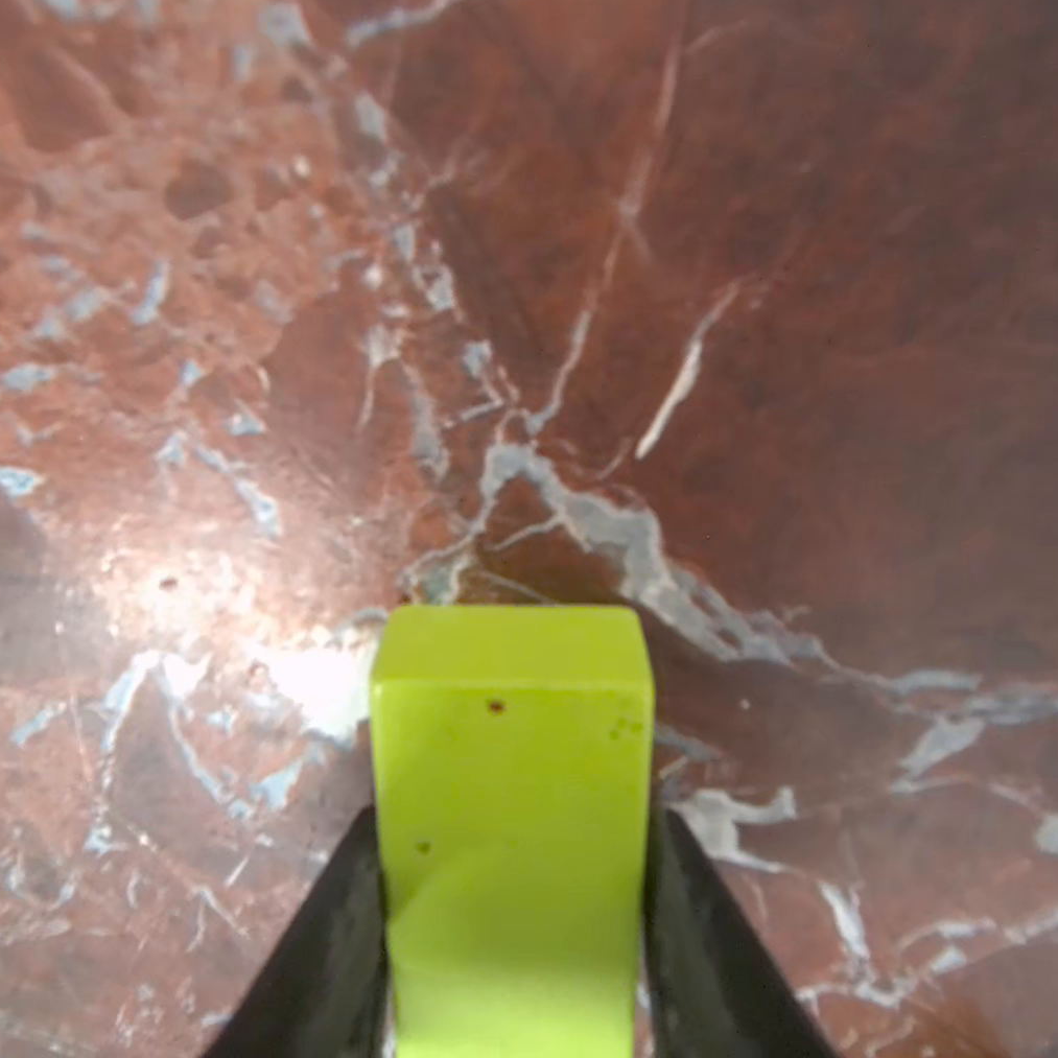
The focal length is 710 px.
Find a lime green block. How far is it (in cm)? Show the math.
Pixel: (510, 725)
Edges: (379, 831), (646, 833)
Apparent span = √((646 − 379)² + (833 − 831)²) = 267 px
Actual span ≈ 3.0 cm
Depth = focal length × actual span ÷ apparent span = 710 × 3.0 ÷ 267 = 8.0 cm
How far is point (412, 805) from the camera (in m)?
0.078
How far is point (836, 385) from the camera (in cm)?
7.9
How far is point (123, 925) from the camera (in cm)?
10.2
